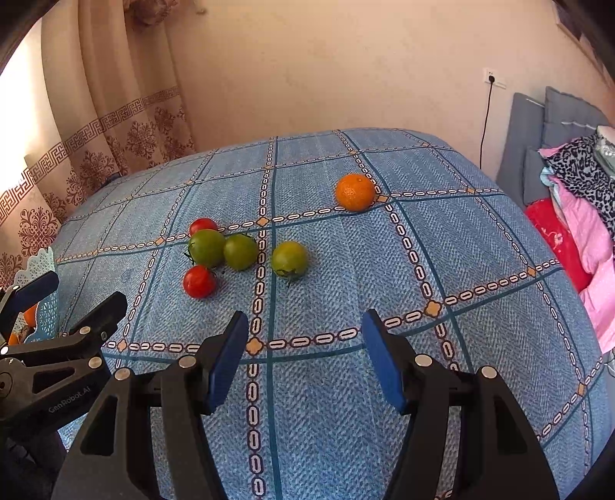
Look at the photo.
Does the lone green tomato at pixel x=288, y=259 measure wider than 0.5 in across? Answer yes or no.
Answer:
Yes.
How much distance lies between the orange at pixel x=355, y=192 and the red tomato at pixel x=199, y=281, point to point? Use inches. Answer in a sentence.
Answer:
They're about 6.1 in apart.
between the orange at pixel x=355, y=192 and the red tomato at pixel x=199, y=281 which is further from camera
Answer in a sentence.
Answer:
The orange is the farther one.
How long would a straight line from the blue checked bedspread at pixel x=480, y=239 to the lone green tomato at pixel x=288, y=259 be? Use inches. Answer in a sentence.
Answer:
That's roughly 7.1 in.
